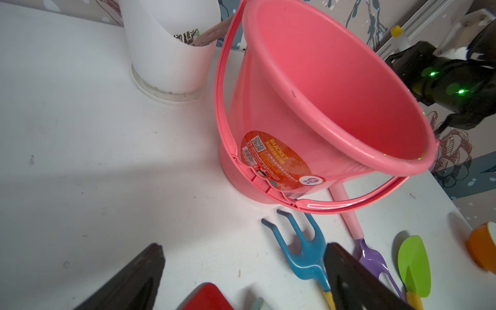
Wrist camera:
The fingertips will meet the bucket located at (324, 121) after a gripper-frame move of 1.9 inches right, 2.2 inches up and 1.6 inches forward.
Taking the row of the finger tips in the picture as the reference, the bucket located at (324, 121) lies above it.
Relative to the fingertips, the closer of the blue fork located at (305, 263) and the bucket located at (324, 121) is the bucket.
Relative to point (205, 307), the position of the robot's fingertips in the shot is higher.
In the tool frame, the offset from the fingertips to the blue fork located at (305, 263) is 3.1 inches right, 5.3 inches down and 3.0 inches forward.
